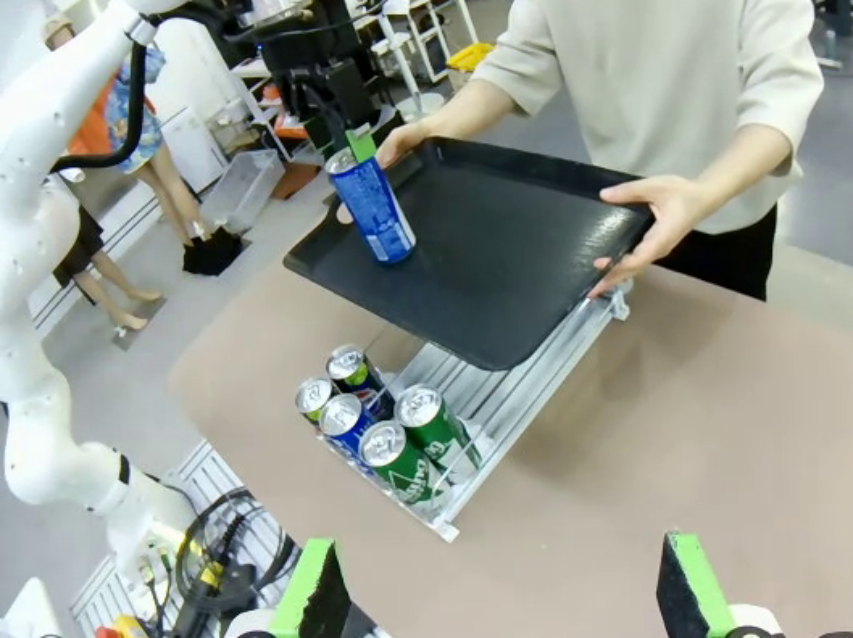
(1) Which of the two, the rack at (x=499, y=405) or the tray at (x=511, y=224), is further from the camera?
Solution: The rack.
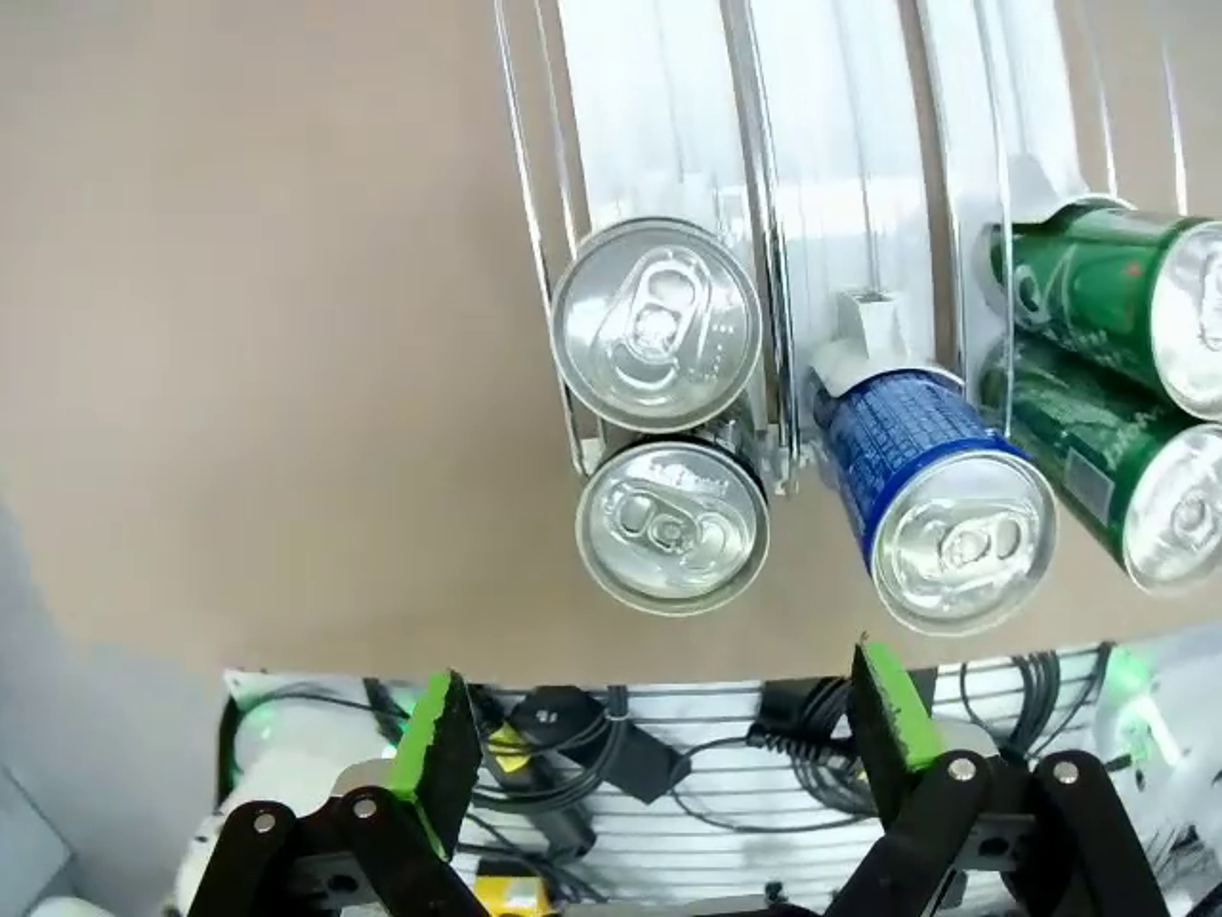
(2) Which of the two, the rack at (x=757, y=119) or the can at (x=655, y=306), is further from the camera?
Solution: The rack.
